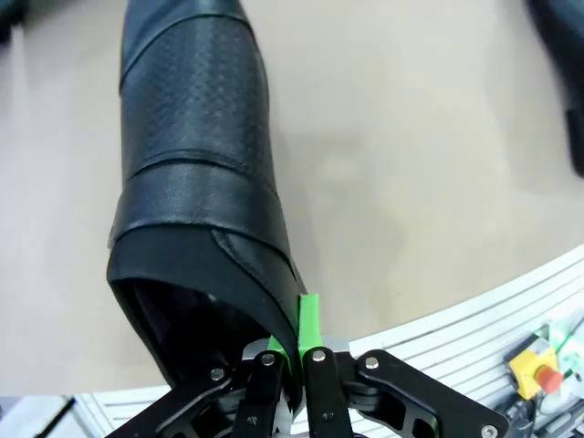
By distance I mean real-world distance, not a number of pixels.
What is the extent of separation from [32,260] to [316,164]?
29.1 centimetres

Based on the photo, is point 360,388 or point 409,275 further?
point 409,275

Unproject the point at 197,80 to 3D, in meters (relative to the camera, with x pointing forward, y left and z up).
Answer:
(0.126, 0.040, 0.060)

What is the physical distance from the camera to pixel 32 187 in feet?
0.809

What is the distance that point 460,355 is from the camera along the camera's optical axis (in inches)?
17.29

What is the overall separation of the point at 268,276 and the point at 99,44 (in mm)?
264

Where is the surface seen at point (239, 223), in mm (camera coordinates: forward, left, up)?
(112, 18, 0)

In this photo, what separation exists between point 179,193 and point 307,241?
0.537ft

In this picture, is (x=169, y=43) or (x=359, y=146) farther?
(x=359, y=146)

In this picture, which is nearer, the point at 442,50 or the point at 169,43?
the point at 169,43

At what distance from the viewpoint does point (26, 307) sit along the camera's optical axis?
267 mm

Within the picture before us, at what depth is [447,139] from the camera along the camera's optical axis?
25.1 centimetres

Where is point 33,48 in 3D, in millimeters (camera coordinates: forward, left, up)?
(220, 257, 174)

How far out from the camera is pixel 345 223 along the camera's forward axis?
26.2 centimetres

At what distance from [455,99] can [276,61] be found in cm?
15.2

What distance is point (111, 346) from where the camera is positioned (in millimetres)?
275

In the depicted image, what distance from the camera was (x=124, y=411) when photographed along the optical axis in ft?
1.449

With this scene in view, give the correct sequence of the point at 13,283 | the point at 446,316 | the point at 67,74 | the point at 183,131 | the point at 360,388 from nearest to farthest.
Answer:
the point at 360,388 → the point at 183,131 → the point at 67,74 → the point at 13,283 → the point at 446,316

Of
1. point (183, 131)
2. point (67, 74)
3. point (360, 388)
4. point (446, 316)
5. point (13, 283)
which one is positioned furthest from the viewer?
point (446, 316)

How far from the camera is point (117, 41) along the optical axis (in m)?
0.226

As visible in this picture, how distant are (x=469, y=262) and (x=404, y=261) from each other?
0.066 metres

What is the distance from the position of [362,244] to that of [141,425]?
0.216 meters

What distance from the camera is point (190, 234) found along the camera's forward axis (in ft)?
0.344
